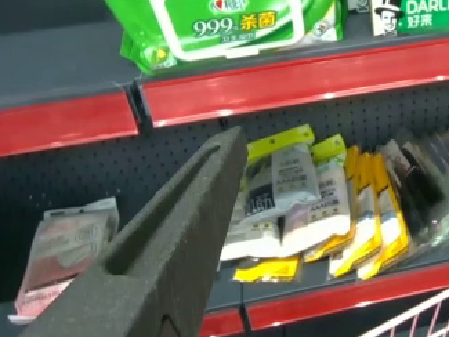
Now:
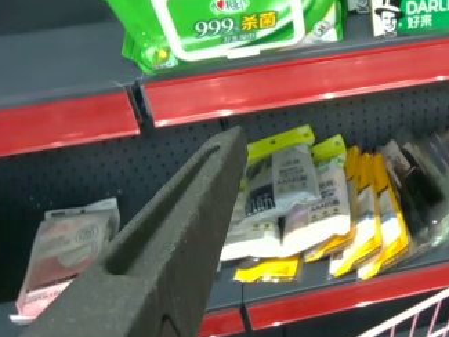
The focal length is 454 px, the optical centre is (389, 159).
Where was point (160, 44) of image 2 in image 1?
[159, 44]
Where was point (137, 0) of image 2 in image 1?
[135, 0]
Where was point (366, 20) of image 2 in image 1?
[366, 19]
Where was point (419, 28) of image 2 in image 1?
[419, 27]
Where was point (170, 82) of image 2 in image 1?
[169, 82]
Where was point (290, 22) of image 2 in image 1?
[290, 22]
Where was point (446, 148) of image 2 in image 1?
[447, 148]
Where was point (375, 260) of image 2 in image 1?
[374, 260]
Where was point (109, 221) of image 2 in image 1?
[108, 221]
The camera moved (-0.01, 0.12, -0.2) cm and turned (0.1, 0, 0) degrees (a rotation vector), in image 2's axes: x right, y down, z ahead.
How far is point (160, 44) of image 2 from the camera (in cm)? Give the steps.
In image 1: (159, 44)
Lens distortion: small
With the camera's turn undone = (159, 44) rotated by (-0.1, 0, 0) degrees = (159, 45)
Shift in x = 159 - 160 = -1 px, too small to triangulate
Depth by eye ≈ 37.7 cm
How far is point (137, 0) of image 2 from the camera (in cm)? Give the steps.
In image 1: (135, 0)
Lens distortion: small
With the camera's turn undone = (135, 0) rotated by (-0.1, 0, 0) degrees = (135, 1)
Shift in x = 135 - 137 = -2 px, too small to triangulate
Depth by eye ≈ 34.8 cm
